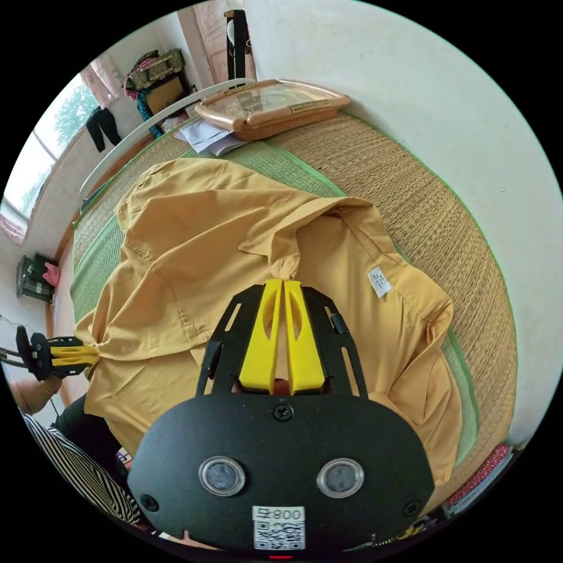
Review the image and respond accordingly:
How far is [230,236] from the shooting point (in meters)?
0.23

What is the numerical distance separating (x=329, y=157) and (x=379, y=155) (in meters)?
0.13

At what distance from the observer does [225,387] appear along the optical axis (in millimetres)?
55

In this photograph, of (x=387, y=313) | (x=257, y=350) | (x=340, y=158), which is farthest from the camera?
(x=340, y=158)

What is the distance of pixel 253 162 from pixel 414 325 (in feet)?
1.34

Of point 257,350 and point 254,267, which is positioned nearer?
point 257,350

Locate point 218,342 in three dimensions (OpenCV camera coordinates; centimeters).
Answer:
(-3.1, 2.7, 7.2)

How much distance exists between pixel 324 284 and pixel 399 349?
0.14 meters

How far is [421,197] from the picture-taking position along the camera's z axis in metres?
0.24

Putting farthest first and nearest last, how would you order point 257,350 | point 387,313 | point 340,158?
point 340,158
point 387,313
point 257,350

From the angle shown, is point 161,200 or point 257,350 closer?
point 257,350

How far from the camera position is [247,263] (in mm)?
227

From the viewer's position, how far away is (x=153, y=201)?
0.21 metres

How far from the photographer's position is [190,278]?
229 millimetres

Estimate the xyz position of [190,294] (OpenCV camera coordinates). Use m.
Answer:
(-0.141, 0.014, 0.225)

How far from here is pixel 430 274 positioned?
21.5cm

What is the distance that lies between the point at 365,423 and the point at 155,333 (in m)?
0.30

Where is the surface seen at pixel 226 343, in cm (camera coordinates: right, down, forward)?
(-2.7, 2.7, 7.1)

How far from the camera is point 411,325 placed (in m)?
0.19

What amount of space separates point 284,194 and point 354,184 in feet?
0.45

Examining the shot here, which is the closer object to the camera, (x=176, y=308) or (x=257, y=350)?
(x=257, y=350)

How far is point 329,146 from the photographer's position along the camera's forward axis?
0.28 meters

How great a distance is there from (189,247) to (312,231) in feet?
0.60
